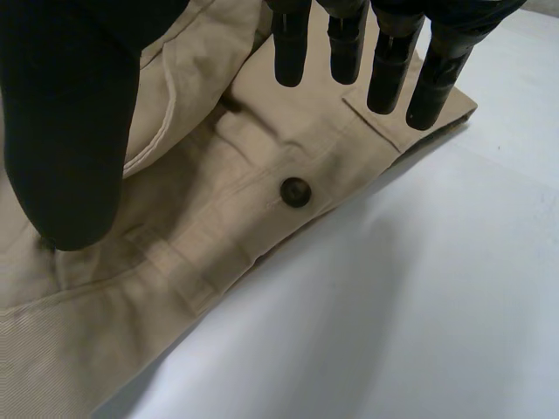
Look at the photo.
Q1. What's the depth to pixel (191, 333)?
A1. 33.8 cm.

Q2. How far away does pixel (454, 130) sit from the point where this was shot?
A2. 46.2 cm.

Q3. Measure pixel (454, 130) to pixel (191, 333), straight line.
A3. 41.5 cm.

